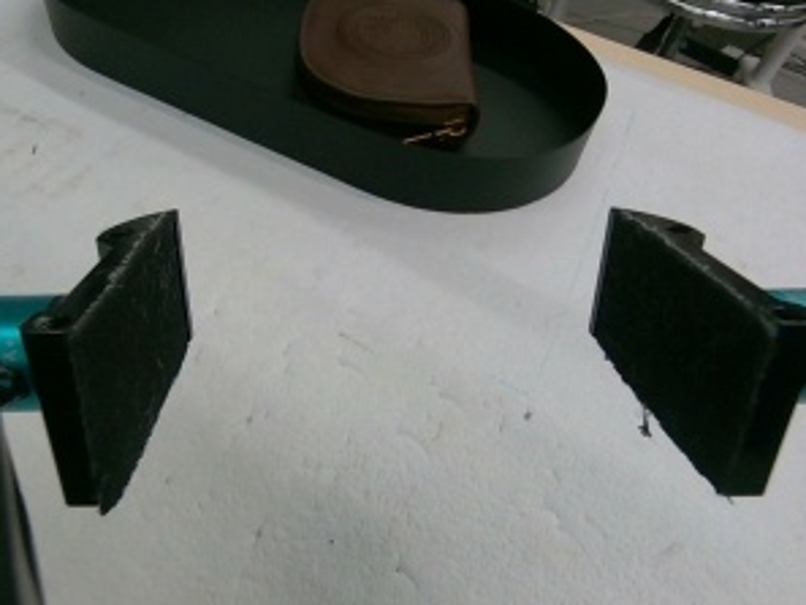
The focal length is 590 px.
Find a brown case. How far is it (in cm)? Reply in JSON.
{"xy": [386, 52], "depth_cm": 28.0}
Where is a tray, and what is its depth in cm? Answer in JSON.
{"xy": [177, 23], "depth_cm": 32.4}
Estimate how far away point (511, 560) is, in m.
0.157
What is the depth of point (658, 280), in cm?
9.4
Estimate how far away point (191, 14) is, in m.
0.332
